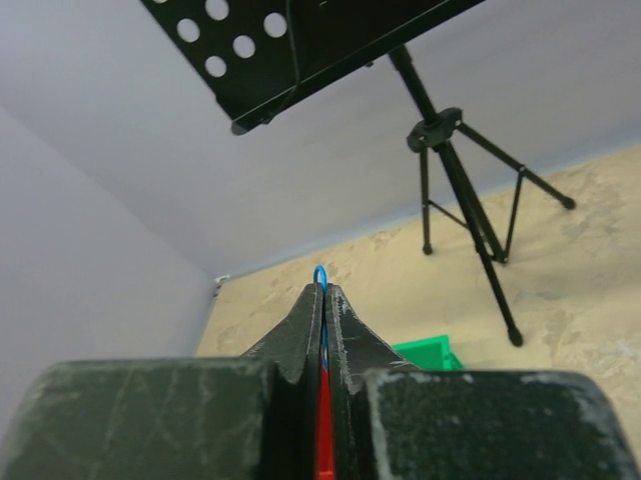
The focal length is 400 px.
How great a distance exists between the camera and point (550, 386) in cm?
3.2

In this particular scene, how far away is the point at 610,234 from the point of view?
58.2 cm

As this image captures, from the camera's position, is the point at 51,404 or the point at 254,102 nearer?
the point at 51,404

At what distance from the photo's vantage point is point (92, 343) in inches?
33.93

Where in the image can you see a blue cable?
(318,271)

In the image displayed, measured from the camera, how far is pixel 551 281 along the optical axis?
58.8cm

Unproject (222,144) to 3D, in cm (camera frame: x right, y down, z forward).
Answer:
(-22.6, -21.7, 84.0)

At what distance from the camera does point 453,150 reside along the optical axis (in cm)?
49.5

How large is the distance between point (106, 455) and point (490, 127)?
0.790 metres

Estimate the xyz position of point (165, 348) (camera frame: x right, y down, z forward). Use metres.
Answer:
(-0.418, 0.264, 1.007)

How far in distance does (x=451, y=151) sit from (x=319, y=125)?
35.2cm

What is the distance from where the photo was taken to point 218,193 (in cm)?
94.3

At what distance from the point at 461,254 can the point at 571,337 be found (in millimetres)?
238

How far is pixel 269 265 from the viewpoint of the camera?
1.066 meters

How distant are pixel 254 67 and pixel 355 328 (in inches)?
15.66

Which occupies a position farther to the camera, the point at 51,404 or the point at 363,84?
the point at 363,84

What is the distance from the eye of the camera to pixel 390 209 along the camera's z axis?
89.4cm

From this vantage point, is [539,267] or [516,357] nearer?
[516,357]
